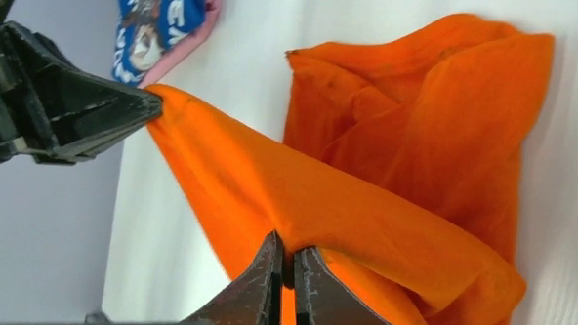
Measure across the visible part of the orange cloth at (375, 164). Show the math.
Physical size ≈ 23.7 cm
Edge pixels: (153, 138), (518, 181)
Size in the image = √((518 - 153)² + (181 - 138)²) = 368 px
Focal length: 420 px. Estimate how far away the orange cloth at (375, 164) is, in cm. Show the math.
Distance from the camera = focal length × physical size / size in the image = 420 × 23.7 / 368 = 27.0 cm
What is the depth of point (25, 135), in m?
0.291
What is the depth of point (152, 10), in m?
0.545
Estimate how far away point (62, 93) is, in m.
0.306
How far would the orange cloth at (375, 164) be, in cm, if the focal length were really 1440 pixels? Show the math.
Distance from the camera = focal length × physical size / size in the image = 1440 × 23.7 / 368 = 92.7 cm
